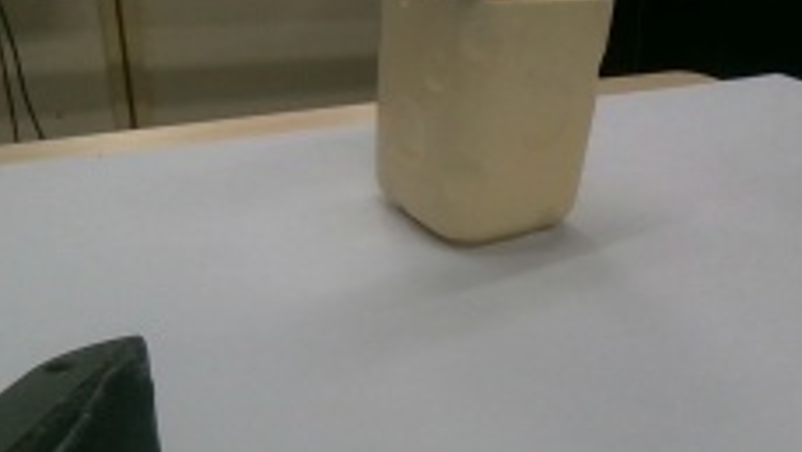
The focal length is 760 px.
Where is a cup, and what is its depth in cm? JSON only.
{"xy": [492, 103], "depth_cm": 31.1}
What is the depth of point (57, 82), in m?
1.35
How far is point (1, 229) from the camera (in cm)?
33.4
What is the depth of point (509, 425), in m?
0.25
